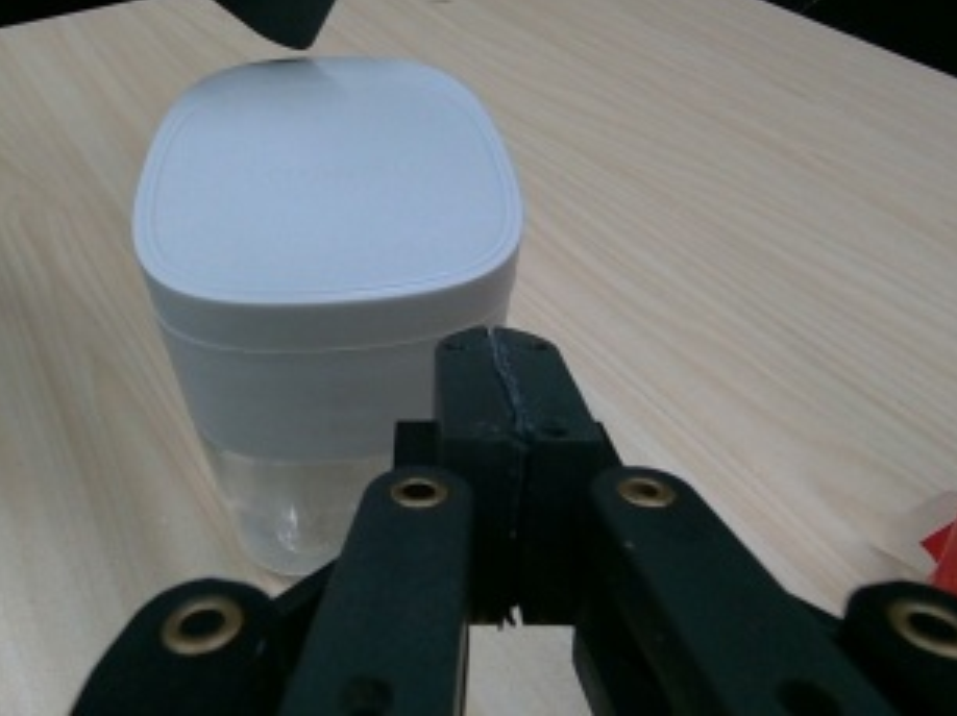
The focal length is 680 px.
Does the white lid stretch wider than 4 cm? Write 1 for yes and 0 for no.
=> 1
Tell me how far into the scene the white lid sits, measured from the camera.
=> roughly 12.6 cm
